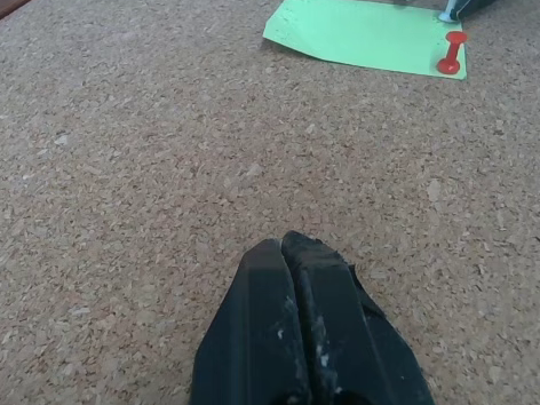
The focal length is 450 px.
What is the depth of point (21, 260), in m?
0.110
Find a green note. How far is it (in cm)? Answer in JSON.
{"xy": [388, 37], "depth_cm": 17.7}
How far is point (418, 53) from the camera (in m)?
0.168
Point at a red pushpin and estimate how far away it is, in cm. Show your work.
Position in the image: (449, 65)
Edge pixels: (446, 73), (457, 31)
Size in pixels = √((457 - 446)² + (73 - 31)²) = 43 px
True size ≈ 1.4 cm
Depth = focal length · true size / size in pixels = 450 · 1.4 / 43 = 14.7 cm
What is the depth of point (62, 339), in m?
0.097
